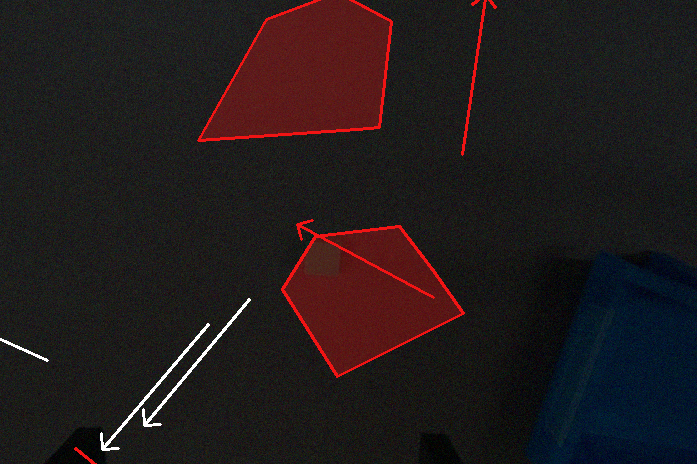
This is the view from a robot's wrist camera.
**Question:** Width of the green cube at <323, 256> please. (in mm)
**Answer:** 36

